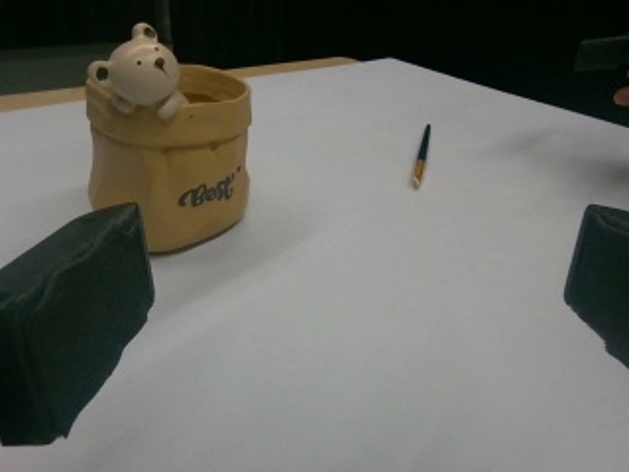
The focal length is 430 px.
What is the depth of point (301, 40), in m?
1.504
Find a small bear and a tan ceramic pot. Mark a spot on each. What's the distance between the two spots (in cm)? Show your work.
Small bear: at (138, 73), depth ≈ 16.4 cm
Tan ceramic pot: at (168, 166), depth ≈ 19.6 cm
Difference across the image ≈ 3.1 cm
Depth difference = 19.6 - 16.4 = 3.2 cm
Straight-line distance = sqrt(difference across the image^2 + depth difference^2) = sqrt(3.1^2 + 3.2^2) = 4.5 cm
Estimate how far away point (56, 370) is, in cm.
6.2
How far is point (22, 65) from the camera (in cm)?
145.1
